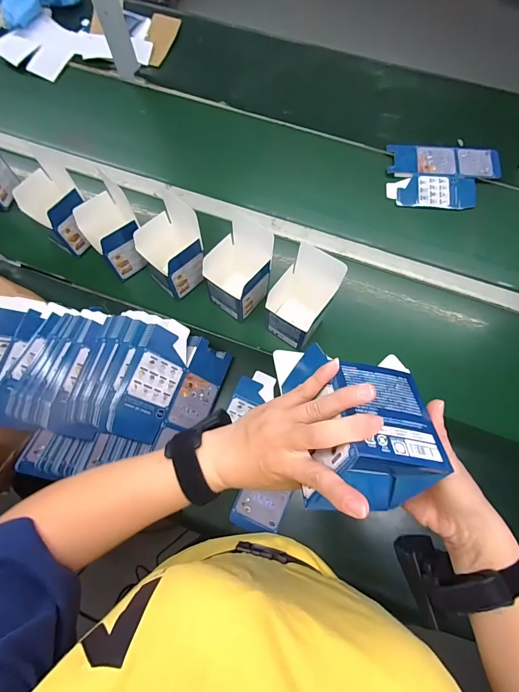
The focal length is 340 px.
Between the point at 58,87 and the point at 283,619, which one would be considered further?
the point at 58,87

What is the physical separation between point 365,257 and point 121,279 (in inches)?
19.00

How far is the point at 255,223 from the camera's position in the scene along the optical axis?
0.71 metres

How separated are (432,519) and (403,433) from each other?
0.12m

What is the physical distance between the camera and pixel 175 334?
52.0 centimetres

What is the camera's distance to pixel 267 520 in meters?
0.54

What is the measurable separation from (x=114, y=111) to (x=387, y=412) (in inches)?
35.19

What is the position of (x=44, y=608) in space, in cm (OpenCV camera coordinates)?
(-14.1, 17.2, 22.3)

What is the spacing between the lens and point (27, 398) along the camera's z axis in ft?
1.55

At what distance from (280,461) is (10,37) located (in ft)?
3.88

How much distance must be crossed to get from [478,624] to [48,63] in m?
1.27

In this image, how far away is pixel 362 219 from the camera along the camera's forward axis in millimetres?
724

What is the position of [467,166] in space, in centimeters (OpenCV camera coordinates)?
(44.4, -38.5, 72.7)

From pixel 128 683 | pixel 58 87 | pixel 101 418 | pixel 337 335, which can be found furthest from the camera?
pixel 58 87

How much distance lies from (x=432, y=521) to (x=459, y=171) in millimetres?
728

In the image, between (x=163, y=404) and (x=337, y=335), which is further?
(x=337, y=335)

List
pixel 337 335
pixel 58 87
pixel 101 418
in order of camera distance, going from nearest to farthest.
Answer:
pixel 101 418 → pixel 337 335 → pixel 58 87

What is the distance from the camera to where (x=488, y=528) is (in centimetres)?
27.6

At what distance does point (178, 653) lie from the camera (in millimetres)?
180

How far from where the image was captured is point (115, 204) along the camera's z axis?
612 mm

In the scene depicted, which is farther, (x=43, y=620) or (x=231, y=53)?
(x=231, y=53)

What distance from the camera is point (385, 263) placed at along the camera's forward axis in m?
0.68

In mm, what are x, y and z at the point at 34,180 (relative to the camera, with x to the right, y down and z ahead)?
(-390, -287, 589)
